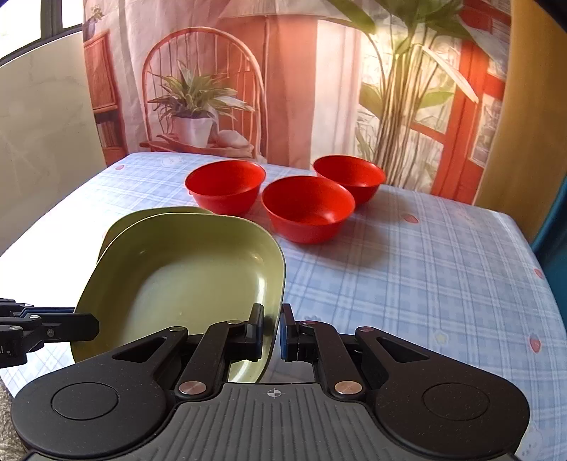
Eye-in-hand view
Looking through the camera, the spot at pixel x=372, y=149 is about 521 mm away.
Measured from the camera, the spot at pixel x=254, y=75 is 506 mm away.
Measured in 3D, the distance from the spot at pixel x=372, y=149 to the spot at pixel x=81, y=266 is 589 mm.
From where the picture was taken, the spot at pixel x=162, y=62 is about 550 mm away.
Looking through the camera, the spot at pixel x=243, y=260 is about 200 mm away.
